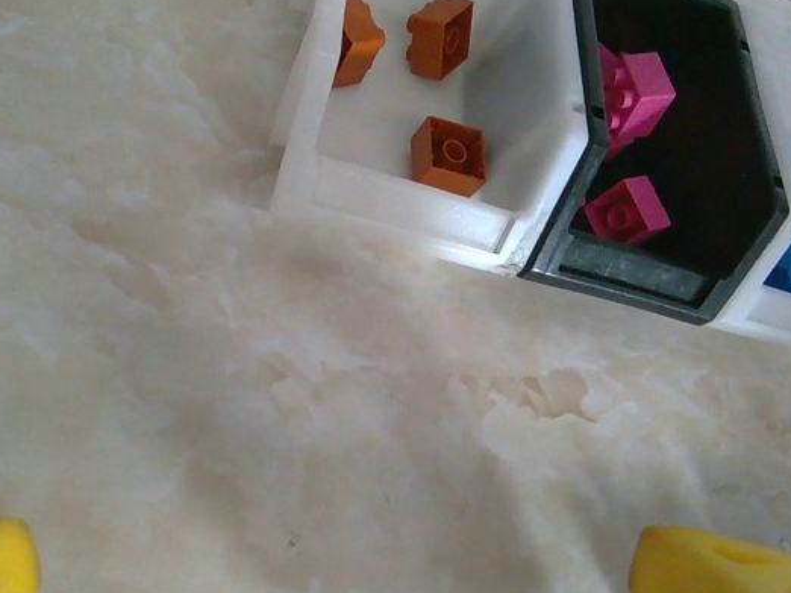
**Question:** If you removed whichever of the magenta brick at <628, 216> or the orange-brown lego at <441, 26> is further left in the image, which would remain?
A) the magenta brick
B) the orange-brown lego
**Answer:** A)

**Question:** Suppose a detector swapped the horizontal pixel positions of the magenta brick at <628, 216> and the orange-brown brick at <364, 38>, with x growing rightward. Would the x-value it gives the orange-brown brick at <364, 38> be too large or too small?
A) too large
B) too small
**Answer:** A)

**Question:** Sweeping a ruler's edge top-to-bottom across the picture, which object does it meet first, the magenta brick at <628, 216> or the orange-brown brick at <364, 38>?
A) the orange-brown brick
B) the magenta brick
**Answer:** A)

